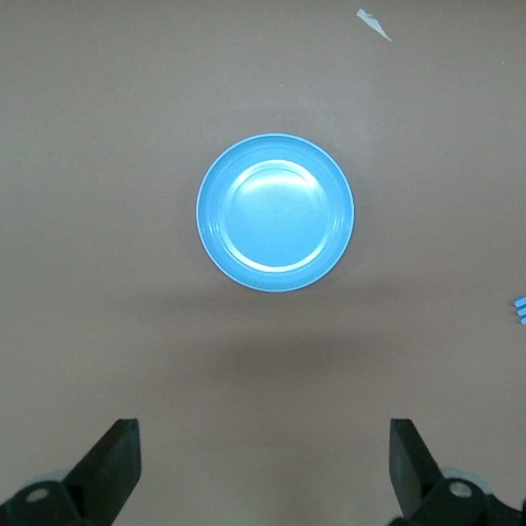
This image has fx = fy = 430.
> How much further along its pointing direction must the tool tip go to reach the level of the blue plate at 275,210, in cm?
Approx. 39.6 cm.
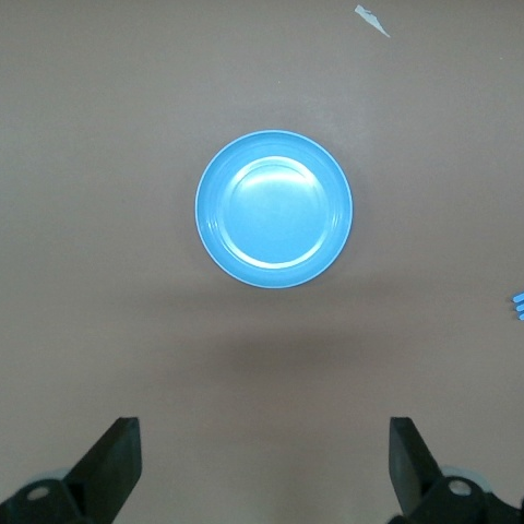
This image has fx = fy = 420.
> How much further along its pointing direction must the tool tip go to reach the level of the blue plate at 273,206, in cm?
Approx. 39.5 cm.
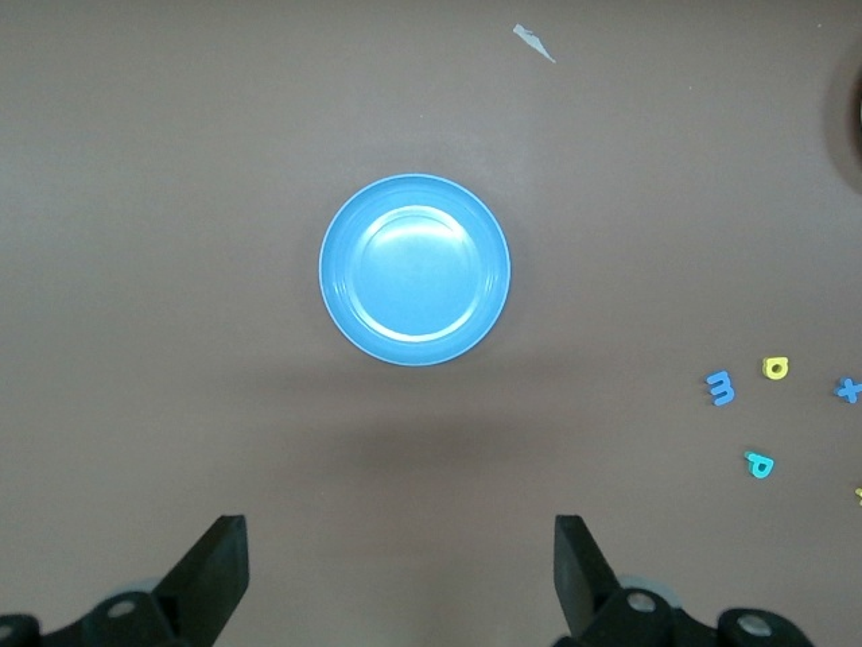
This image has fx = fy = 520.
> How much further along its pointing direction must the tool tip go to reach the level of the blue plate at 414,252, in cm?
Approx. 40.1 cm.
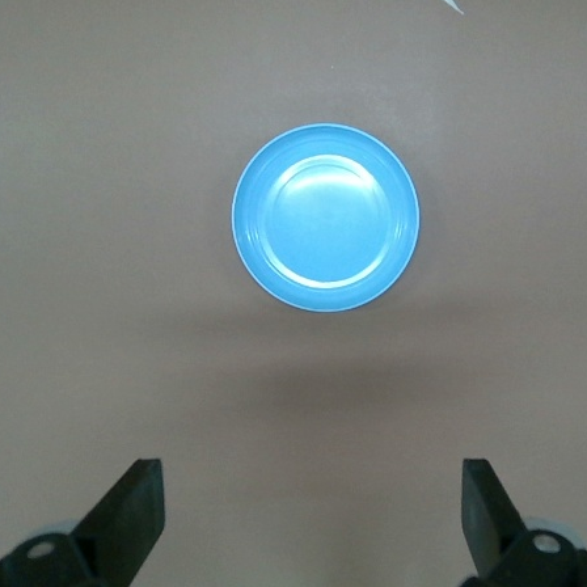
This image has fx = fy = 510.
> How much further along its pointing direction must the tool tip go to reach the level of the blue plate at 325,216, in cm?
Approx. 39.8 cm.
